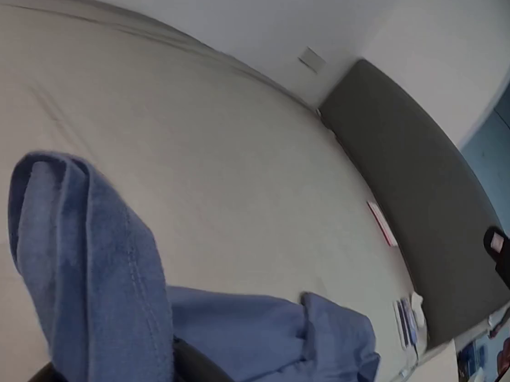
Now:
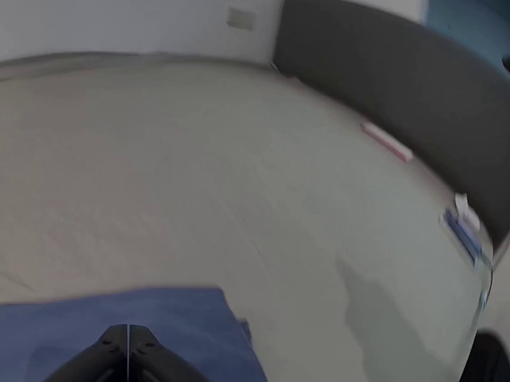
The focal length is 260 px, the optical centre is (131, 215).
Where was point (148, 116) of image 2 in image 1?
[229, 128]
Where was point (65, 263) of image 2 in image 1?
[183, 232]
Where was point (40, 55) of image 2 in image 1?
[127, 9]
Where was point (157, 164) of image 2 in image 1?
[236, 177]
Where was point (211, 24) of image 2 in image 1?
[285, 53]
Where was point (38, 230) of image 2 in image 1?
[162, 199]
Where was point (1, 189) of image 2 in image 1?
[124, 147]
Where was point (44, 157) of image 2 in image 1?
[156, 132]
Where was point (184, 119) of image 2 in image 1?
[253, 144]
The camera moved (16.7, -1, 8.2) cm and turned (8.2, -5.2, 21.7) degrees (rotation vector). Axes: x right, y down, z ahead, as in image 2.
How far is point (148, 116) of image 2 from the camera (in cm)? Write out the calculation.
Match in image 1: (229, 128)
Lens distortion: too large to triangulate
Estimated depth ≈ 48.3 cm
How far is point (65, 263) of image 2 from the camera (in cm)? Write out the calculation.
Match in image 1: (183, 232)
Lens distortion: small
With the camera's turn undone = (183, 232) rotated by (-8.2, 5.2, -21.7) degrees = (218, 244)
Disparity in x = 218 − 65 = 153 px
Pixels from centre = 218 − 131 = 87 px
Depth = (focal length × move right − pixels from centre × move ahead) ÷ disparity = (260 × 16.7 − 87 × 8.2) ÷ 153 = (4342 − 713.4) ÷ 153 = 3628.6 ÷ 153 = 23.7 cm
